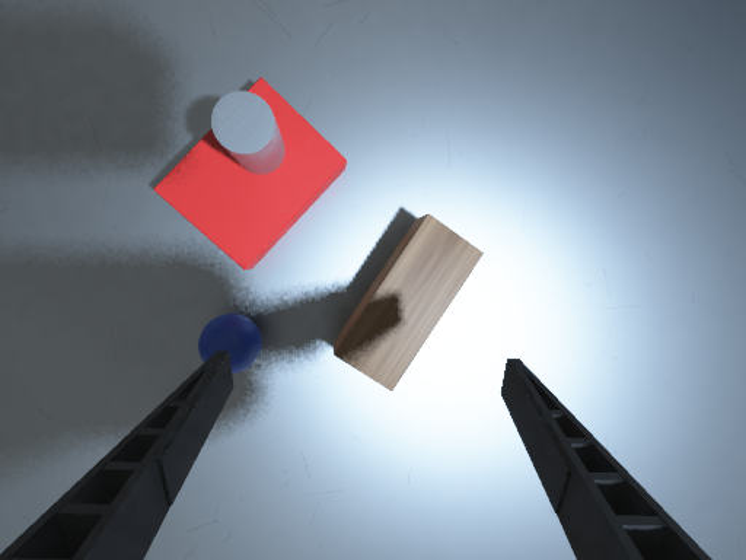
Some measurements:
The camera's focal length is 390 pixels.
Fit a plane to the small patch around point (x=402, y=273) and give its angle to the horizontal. 0 degrees.
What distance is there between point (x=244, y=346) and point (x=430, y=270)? 3.3 inches.
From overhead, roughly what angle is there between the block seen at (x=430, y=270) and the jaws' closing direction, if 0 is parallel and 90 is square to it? 57 degrees.
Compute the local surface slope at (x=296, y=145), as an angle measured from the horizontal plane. 0 degrees.
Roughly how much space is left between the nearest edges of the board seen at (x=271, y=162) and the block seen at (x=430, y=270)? 1.6 inches.
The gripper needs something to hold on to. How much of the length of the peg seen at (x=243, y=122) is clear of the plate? 1.3 inches.
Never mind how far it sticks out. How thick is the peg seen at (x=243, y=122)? 0.8 inches.
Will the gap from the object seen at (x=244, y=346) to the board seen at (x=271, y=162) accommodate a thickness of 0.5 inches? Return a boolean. True
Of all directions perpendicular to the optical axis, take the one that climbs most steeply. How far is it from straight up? 82 degrees.
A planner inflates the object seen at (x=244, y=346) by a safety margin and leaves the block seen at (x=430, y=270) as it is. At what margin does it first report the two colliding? 1.2 inches.
